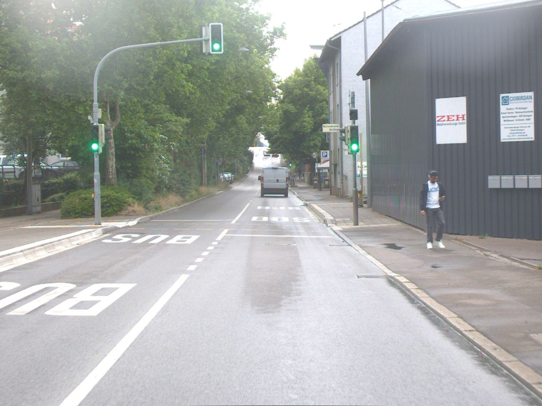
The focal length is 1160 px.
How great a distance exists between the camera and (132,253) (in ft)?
76.7

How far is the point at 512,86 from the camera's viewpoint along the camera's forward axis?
29.4 m

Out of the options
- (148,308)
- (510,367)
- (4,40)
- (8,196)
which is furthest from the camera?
(8,196)

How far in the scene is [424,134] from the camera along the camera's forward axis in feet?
112

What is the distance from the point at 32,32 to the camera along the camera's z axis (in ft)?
140

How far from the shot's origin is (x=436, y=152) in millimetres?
31409

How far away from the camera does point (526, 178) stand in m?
29.0

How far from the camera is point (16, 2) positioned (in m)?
43.6

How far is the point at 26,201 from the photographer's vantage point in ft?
191

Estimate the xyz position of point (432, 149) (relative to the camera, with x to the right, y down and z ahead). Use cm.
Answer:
(449, -149, 3222)

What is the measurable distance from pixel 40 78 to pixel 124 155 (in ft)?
21.6

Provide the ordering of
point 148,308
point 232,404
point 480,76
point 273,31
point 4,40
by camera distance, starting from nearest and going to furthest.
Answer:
point 232,404, point 148,308, point 480,76, point 4,40, point 273,31

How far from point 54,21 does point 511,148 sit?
85.7 feet

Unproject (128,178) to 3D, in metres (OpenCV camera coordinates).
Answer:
(-5.87, -1.00, 47.84)

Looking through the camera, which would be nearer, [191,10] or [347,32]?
[191,10]

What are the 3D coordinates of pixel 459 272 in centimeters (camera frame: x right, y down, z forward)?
(319, 117, 1961)

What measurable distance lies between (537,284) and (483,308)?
8.28 ft

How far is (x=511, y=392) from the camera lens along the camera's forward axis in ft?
27.9

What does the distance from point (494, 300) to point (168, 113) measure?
45884 millimetres

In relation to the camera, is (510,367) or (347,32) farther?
(347,32)

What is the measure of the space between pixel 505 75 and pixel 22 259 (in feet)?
46.7

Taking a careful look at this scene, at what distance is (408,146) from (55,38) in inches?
554

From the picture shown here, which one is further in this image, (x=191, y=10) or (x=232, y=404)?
(x=191, y=10)
